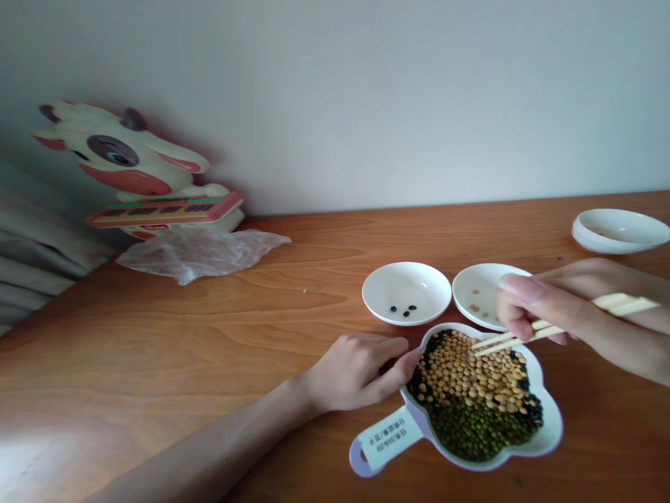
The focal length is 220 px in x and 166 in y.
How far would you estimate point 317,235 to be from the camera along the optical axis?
1.642 ft

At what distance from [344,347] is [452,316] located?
140 millimetres

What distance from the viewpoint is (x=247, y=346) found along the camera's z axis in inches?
13.09

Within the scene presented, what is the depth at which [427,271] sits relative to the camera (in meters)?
0.292

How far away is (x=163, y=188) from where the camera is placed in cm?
51.6

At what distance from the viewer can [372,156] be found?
1094mm

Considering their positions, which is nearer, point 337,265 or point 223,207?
point 337,265

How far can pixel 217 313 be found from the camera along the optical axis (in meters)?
0.395

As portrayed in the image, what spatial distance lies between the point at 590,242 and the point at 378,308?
14.73 inches

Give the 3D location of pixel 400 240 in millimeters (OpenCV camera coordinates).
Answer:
(133, -31, 423)

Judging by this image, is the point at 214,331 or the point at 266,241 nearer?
the point at 214,331

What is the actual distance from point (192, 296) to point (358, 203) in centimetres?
92.4

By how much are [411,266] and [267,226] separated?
15.82 inches

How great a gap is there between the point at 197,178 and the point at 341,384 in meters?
0.561

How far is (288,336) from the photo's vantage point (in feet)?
1.074

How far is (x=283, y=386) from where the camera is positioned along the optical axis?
0.814ft

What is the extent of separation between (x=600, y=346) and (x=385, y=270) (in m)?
0.243

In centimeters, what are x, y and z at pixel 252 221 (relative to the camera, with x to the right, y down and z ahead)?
(-19.6, -10.0, 61.0)

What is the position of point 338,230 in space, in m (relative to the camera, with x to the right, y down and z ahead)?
(0.011, -0.064, 0.502)

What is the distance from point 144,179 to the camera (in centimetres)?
51.4
